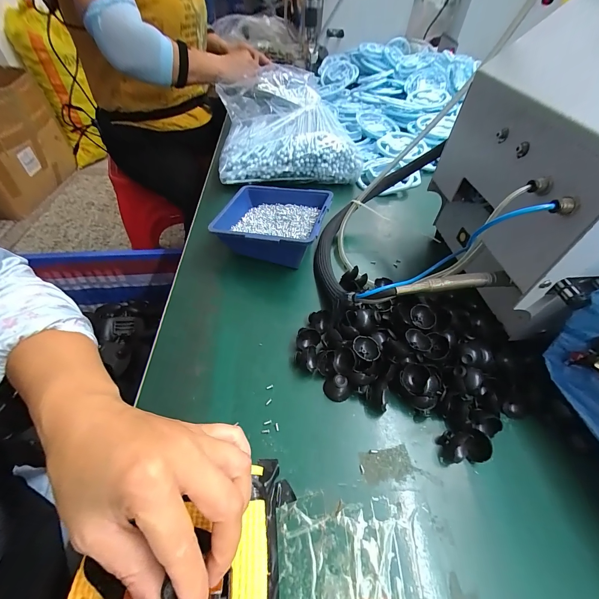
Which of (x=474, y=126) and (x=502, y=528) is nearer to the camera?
(x=502, y=528)

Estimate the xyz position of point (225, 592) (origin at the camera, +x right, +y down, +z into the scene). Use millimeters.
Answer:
(-43, 170, 172)

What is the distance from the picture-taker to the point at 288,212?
0.431 m

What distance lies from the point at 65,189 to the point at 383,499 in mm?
2696

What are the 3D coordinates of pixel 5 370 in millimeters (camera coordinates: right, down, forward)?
(-223, 54, 225)

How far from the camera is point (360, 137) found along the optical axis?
730mm

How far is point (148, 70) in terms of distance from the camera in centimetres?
65.6

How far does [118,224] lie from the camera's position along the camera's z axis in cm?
181.7

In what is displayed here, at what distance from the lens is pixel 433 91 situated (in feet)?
2.815

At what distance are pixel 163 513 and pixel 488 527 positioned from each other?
24.4 centimetres

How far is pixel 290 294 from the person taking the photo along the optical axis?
1.246 feet

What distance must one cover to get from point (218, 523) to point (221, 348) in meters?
0.184

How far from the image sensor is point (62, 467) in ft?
0.526

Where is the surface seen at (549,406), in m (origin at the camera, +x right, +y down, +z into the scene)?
(0.241, 0.103, 0.287)

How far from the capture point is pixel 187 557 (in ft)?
0.483

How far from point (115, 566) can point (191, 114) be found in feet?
3.635

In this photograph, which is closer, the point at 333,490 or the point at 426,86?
the point at 333,490

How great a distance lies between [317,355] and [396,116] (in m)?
0.779

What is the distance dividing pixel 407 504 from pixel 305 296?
230 mm

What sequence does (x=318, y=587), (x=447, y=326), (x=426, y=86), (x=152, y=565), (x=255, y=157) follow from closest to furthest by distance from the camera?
1. (x=152, y=565)
2. (x=318, y=587)
3. (x=447, y=326)
4. (x=255, y=157)
5. (x=426, y=86)

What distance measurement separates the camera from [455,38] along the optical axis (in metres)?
1.179

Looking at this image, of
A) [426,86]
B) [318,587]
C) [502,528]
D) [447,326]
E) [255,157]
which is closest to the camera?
[318,587]

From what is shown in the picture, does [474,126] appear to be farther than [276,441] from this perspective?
Yes
